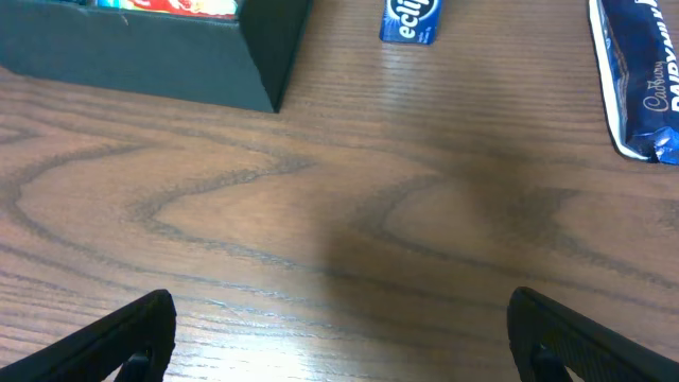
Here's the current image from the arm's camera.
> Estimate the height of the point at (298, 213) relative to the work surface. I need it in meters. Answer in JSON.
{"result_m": 0.000}
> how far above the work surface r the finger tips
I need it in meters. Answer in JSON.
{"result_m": 0.096}
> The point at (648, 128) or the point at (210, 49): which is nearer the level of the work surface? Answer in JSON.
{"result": "point at (648, 128)"}
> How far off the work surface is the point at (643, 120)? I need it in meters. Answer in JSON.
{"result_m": 0.019}
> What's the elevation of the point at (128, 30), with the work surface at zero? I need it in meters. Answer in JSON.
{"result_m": 0.063}
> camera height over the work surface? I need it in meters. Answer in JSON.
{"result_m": 0.197}
